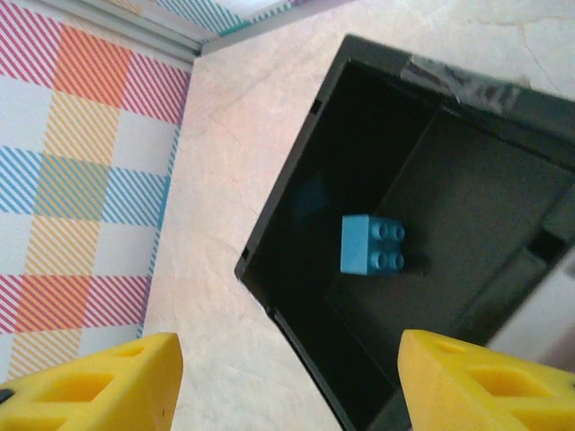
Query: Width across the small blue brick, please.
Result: That'd be about 35 millimetres.
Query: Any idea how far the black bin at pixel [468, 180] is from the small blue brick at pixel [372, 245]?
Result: roughly 60 millimetres
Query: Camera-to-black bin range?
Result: Its depth is about 185 millimetres.
